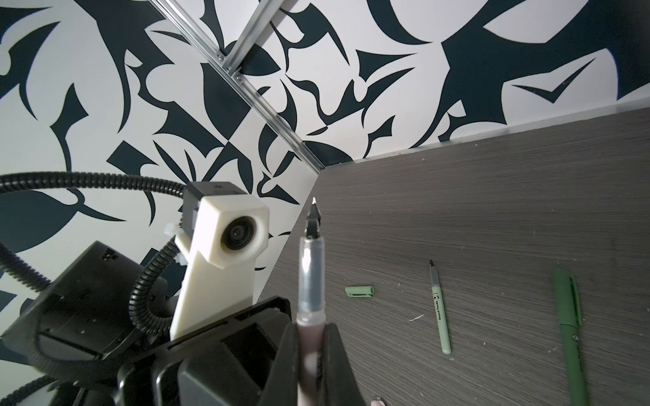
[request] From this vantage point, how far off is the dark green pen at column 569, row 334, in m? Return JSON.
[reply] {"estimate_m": 0.230}
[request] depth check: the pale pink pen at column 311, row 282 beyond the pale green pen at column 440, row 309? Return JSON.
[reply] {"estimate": false}
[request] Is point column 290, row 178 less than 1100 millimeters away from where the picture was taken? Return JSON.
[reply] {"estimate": true}
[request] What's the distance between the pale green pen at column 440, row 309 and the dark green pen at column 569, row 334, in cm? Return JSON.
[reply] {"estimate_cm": 11.9}
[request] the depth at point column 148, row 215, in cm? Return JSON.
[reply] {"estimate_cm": 54.9}
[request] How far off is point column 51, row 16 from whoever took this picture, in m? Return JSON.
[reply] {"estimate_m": 0.453}
